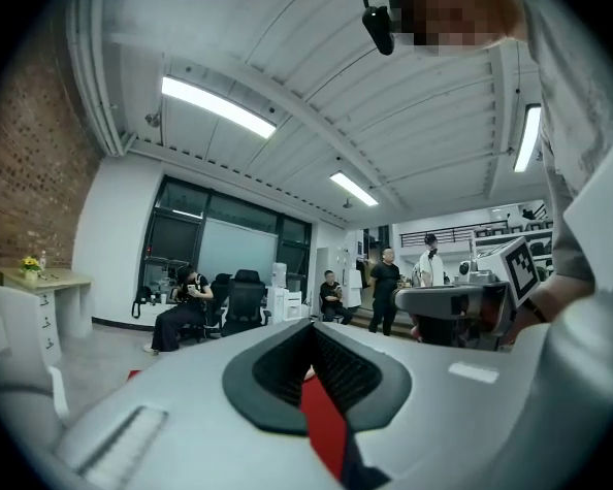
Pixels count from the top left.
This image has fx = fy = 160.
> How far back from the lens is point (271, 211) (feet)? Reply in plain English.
Roughly 12.3 ft.
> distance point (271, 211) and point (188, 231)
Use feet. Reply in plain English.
Straight line: 6.3 ft.
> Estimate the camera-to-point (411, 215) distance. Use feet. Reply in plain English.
I'd say 11.3 ft.
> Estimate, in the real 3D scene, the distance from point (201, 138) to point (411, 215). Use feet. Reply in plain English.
They're about 15.0 ft apart.
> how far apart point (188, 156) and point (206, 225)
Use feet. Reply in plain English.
~4.3 ft
